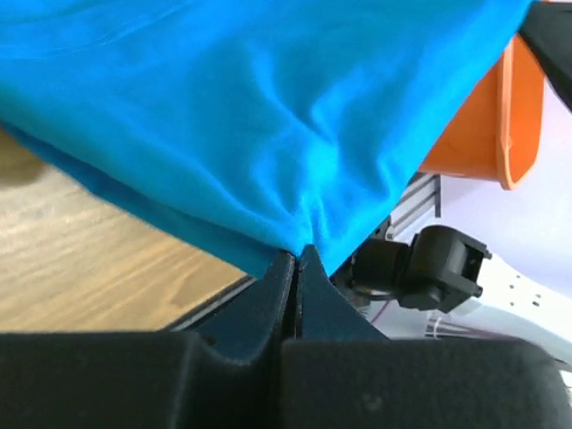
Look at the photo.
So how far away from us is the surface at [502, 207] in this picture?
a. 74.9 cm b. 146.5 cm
a.

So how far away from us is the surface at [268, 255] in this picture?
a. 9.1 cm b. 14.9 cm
b.

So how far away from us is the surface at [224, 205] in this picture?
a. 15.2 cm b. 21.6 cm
a.

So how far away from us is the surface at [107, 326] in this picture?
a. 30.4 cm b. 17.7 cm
a.

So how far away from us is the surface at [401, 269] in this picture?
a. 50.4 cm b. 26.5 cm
a.

